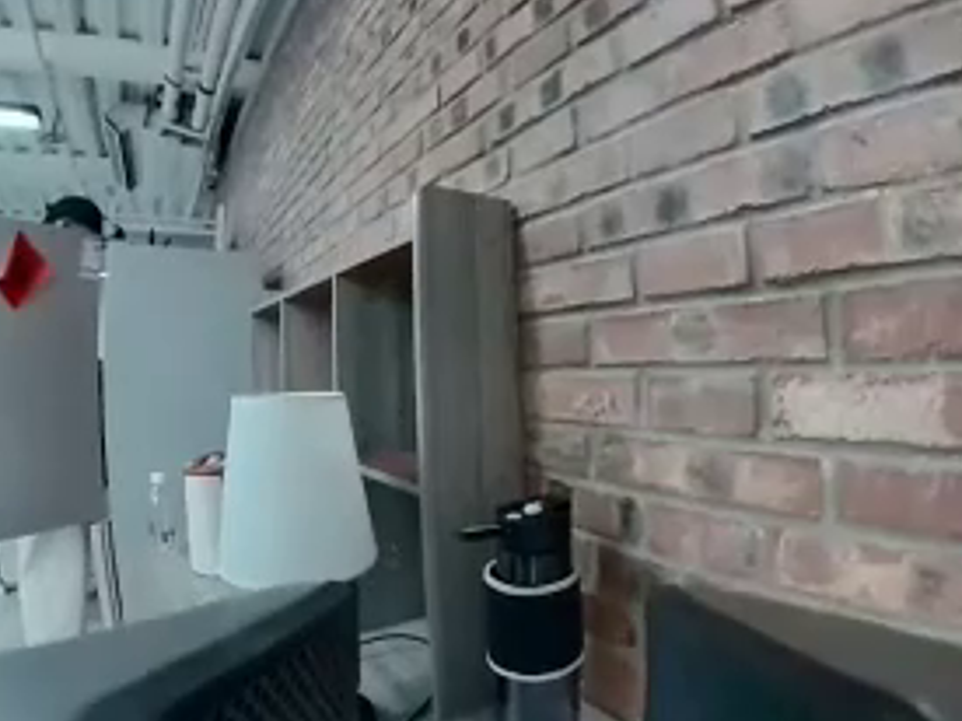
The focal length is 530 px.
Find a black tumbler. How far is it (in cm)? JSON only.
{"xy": [533, 610], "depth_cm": 42.9}
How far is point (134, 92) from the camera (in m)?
2.90
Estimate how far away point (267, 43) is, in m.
2.31
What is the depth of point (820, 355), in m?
0.34
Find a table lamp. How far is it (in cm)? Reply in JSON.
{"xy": [292, 523], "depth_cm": 44.3}
